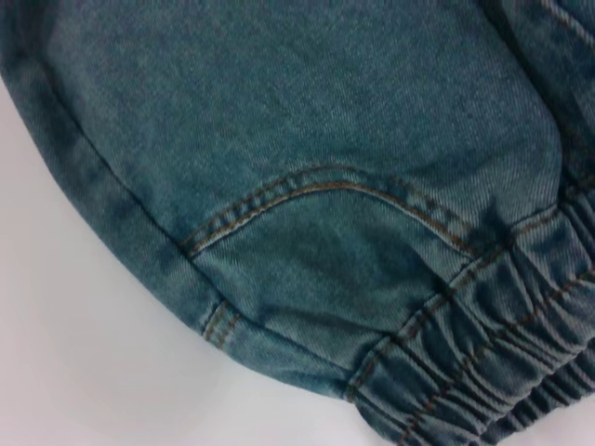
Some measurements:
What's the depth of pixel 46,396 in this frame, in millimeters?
244
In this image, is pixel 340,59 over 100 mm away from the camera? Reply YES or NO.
YES
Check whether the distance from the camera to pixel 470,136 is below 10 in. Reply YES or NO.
YES
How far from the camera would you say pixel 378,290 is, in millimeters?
218
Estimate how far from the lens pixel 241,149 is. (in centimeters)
23.2
